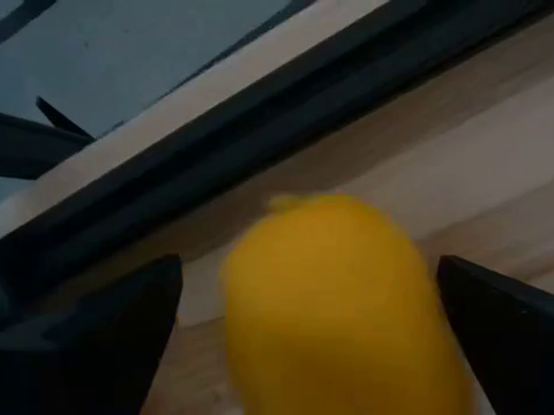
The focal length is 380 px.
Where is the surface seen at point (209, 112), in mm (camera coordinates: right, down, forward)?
(-19, -27, 107)

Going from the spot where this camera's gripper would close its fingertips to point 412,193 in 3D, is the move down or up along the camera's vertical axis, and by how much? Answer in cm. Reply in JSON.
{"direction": "up", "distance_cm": 2.4}

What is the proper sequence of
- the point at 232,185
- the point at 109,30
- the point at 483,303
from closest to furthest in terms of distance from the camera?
the point at 483,303 < the point at 232,185 < the point at 109,30

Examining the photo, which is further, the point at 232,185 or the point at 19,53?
the point at 19,53

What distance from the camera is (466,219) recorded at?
10.2cm

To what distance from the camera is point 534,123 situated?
98 millimetres

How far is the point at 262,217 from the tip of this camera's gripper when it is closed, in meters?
0.025

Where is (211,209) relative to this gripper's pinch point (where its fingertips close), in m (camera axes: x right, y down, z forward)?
(-0.033, -0.020, 0.012)

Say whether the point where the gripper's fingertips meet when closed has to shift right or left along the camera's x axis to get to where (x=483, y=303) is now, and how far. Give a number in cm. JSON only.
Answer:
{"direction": "right", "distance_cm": 3.7}

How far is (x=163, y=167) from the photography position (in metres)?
0.116

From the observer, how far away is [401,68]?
102 mm

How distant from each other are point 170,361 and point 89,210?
0.056m

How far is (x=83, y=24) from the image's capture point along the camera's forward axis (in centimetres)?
99.3

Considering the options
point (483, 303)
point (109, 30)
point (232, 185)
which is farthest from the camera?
point (109, 30)

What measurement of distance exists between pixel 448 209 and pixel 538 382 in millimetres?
46

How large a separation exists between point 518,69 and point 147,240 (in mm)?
122

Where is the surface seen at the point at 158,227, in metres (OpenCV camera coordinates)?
(-0.040, 0.007, 0.126)

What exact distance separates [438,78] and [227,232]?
3.01 inches

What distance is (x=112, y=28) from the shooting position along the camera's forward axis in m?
0.964

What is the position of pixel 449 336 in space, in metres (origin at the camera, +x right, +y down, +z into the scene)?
(0.048, 0.036, 0.102)

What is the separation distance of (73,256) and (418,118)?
0.395 ft

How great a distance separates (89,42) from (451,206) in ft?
3.670

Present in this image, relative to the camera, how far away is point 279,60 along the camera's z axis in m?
0.102

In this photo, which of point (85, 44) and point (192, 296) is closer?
point (192, 296)

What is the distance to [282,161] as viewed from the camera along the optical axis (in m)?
0.114

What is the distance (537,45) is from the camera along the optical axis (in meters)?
0.098
